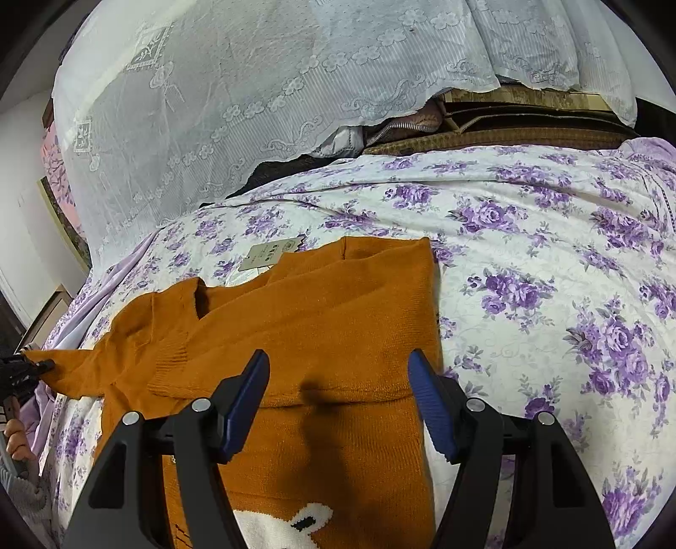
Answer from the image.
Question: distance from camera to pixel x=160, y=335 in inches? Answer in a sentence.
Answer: The depth of pixel x=160, y=335 is 9.1 in.

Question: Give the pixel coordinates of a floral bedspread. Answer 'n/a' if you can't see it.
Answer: x=549, y=262

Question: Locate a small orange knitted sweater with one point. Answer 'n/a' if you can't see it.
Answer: x=321, y=321

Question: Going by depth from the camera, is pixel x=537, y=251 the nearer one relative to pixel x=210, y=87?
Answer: Yes.

